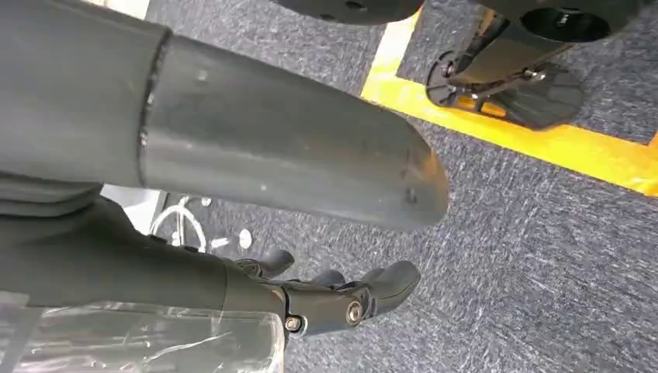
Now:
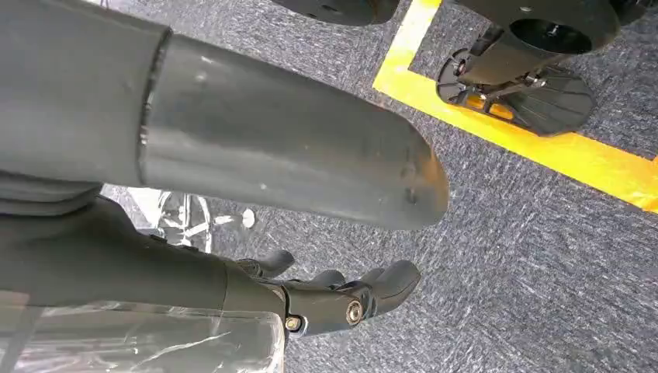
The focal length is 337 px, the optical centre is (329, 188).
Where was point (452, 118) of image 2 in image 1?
[444, 120]
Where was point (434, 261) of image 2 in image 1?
[440, 265]
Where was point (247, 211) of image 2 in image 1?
[244, 231]
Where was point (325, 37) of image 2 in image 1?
[309, 51]
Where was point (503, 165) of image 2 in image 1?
[500, 163]
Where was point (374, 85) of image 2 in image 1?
[363, 94]
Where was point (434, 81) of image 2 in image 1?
[422, 86]
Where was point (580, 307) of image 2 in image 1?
[593, 298]
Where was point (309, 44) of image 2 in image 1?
[293, 59]
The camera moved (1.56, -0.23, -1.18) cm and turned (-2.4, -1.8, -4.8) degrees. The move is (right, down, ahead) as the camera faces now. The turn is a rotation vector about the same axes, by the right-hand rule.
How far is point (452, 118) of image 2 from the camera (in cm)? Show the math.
Match in image 1: (444, 120)
Lens distortion: small
Corrected for the turn = (444, 120) rotated by (2.4, 1.8, 4.8) degrees = (463, 115)
Shift in x = 463 - 452 = 11 px
Pixels from centre = 463 - 329 = 134 px
Depth = (focal length * move right - pixels from centre * move ahead) / shift = (337 * 1.56 - 134 * (-1.18)) / 11 = (525.72 - (-158.12)) / 11 = 683.84 / 11 = 62.2 cm
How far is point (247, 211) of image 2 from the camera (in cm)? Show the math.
Match in image 1: (244, 231)
Lens distortion: small
Corrected for the turn = (244, 231) rotated by (2.4, 1.8, 4.8) degrees = (253, 210)
Shift in x = 253 - 247 = 6 px, too small to triangulate
Depth ~ 94.7 cm
